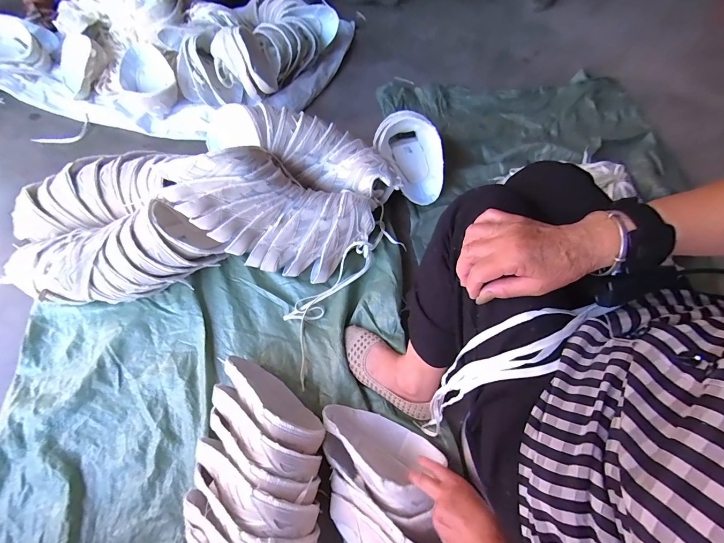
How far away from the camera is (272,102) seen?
3.402 ft

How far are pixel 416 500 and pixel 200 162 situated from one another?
696 mm

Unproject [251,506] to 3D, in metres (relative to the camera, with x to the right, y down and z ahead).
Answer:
(-0.158, 0.339, 0.470)

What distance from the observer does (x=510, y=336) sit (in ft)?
1.12

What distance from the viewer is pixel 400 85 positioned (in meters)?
1.17

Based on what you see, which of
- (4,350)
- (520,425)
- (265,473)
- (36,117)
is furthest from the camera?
(36,117)

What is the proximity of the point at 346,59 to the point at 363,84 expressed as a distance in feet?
0.66

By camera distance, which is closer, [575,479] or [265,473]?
[575,479]

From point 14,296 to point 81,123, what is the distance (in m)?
0.58

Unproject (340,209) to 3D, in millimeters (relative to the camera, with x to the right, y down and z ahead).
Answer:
(-49, -139, 733)

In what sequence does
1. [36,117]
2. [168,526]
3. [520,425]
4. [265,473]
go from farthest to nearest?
[36,117] → [168,526] → [265,473] → [520,425]

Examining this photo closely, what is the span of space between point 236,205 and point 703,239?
26.68 inches

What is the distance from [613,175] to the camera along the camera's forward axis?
32.65 inches

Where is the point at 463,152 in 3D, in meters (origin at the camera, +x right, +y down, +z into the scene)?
(0.353, -0.415, 1.138)

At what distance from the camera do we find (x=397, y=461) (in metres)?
0.60

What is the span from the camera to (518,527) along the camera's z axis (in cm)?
30.7

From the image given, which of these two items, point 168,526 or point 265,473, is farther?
point 168,526

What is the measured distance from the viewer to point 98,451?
0.61m

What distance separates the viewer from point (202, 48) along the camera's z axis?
99.7 cm

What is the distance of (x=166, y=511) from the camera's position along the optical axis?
1.881 feet

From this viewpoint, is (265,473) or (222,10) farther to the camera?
(222,10)

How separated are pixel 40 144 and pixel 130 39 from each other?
1.471 ft

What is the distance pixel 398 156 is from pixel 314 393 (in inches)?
26.88
